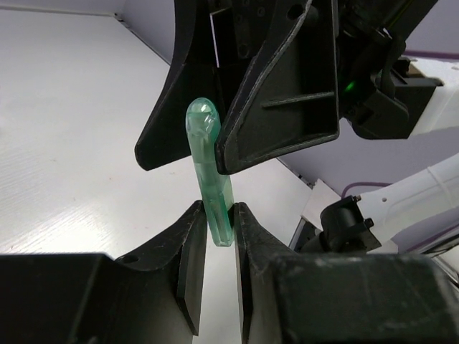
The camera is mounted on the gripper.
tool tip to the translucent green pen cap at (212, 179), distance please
33mm
